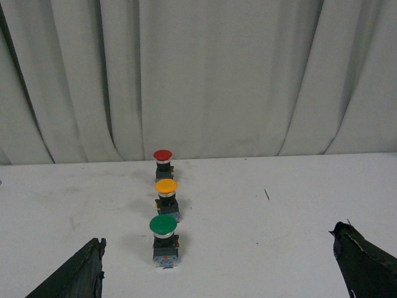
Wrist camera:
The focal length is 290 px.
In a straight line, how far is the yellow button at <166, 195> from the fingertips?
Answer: approx. 37.6 cm
